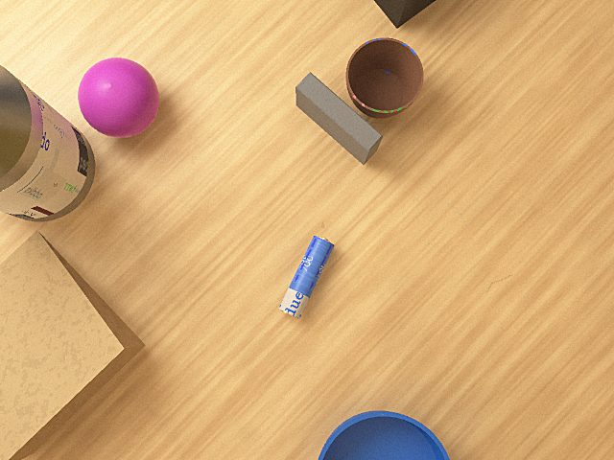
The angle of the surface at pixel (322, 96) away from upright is 90 deg.
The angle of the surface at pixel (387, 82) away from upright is 90 deg.
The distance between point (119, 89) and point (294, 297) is 16 centimetres.
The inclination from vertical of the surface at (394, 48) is 6 deg.
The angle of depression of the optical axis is 83 deg.
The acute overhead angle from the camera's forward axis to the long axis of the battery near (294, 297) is 24 deg.
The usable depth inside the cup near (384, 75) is 3 centimetres.
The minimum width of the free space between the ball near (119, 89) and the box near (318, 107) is 8 centimetres.
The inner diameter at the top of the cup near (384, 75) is 4 centimetres.
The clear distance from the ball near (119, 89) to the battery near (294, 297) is 12 centimetres.
